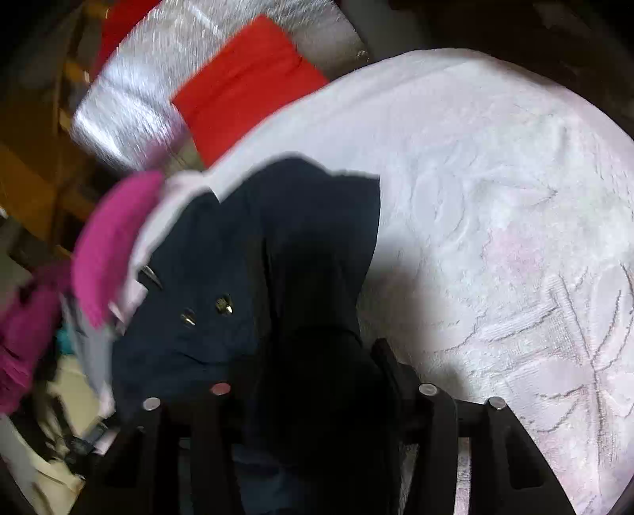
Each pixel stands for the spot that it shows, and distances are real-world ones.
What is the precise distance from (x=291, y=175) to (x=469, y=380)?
0.180 meters

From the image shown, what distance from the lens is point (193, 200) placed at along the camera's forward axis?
27.2 centimetres

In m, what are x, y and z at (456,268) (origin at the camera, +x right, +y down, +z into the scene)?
(0.073, -0.005, 0.117)

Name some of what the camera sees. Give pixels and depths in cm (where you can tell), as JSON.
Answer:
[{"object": "silver quilted sheet", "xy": [131, 115]}, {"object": "pale pink blanket", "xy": [495, 198], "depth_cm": 11.5}]

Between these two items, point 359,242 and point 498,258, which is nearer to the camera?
point 498,258

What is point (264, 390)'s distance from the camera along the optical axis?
0.076 m

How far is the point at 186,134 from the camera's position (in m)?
0.641

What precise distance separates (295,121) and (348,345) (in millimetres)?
364

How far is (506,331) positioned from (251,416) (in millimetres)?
116

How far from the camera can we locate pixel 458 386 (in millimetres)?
93

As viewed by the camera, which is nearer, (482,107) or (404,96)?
(482,107)

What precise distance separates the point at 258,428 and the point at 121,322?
0.737 m

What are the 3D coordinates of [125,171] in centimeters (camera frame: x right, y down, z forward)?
(-77.2, -42.1, 65.2)

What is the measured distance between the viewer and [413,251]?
13.4cm

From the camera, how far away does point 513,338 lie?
0.289ft

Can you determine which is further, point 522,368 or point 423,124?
point 423,124

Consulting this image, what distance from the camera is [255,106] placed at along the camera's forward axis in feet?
1.445

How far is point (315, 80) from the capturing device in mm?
413
